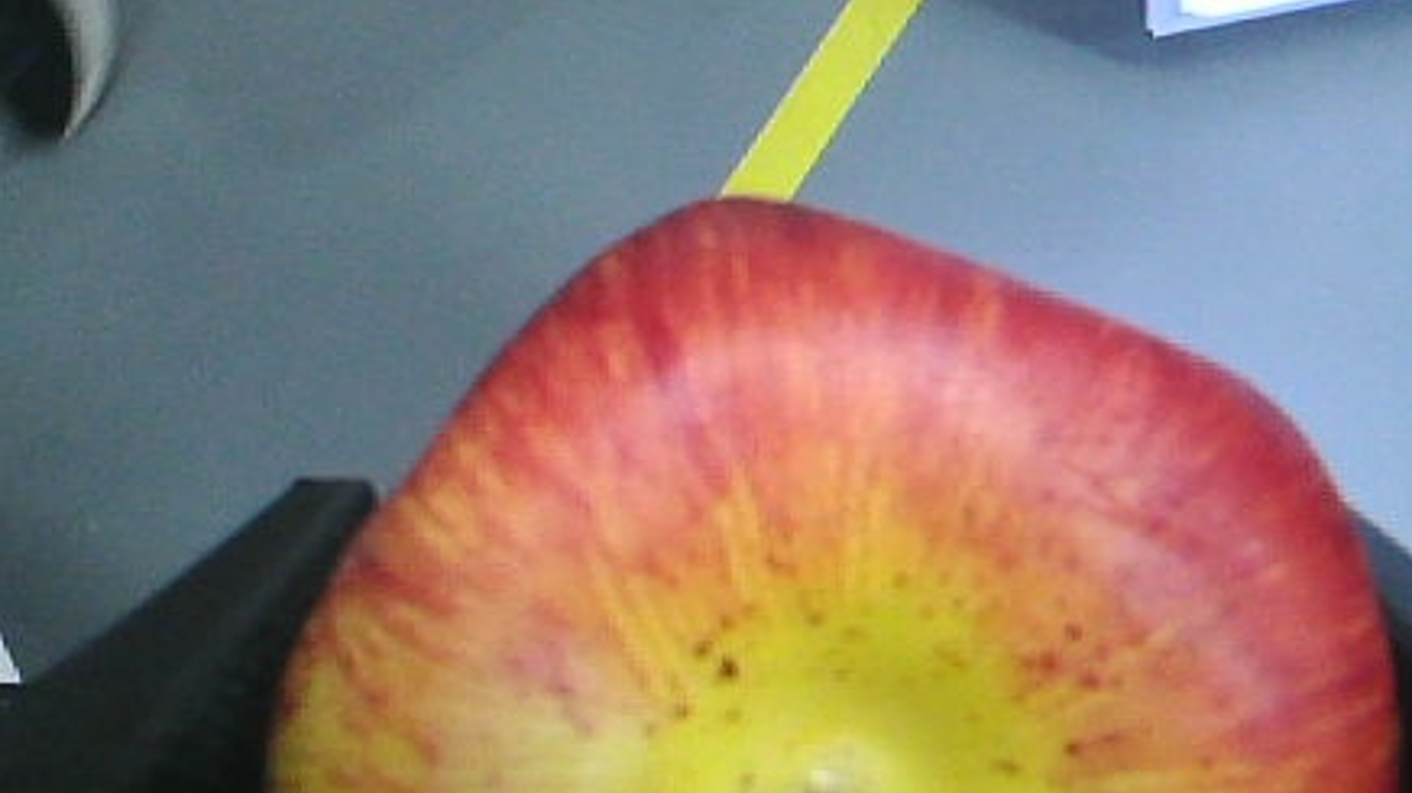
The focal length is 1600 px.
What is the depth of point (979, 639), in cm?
9.0
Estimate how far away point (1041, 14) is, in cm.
125.6
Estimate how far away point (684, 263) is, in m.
0.101
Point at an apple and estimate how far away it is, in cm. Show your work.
Position in the image: (853, 639)
Edge pixels: (315, 614), (1381, 614)
Apparent size = 1381 − 315 = 1066 px
Physical size ≈ 6.2 cm
Depth = focal length × physical size / apparent size = 1600 × 6.2 / 1066 = 9.3 cm
